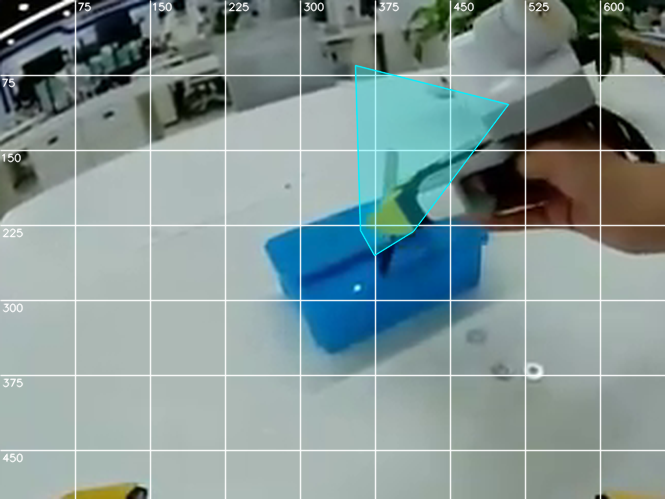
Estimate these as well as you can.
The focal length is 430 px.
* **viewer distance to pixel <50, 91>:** 423cm
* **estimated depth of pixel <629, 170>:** 18cm
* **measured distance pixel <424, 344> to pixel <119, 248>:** 46cm
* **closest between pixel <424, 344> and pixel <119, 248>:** pixel <424, 344>
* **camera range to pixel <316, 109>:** 96cm
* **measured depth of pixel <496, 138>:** 21cm
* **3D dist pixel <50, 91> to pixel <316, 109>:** 504cm
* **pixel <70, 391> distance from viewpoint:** 35cm
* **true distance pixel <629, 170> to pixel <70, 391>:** 48cm
